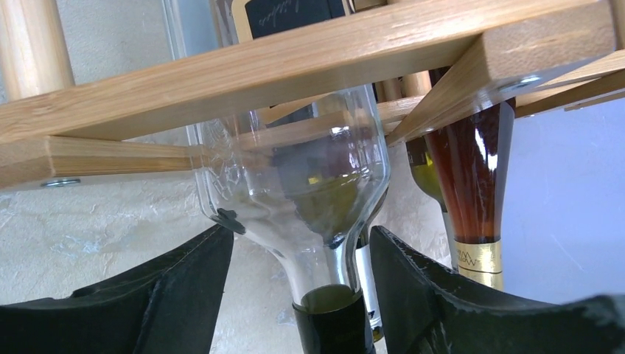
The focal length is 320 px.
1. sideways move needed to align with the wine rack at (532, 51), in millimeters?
45 mm to the right
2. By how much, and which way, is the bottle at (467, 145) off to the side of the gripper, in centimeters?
10.6 cm to the right
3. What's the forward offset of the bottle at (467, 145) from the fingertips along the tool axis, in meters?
0.074 m
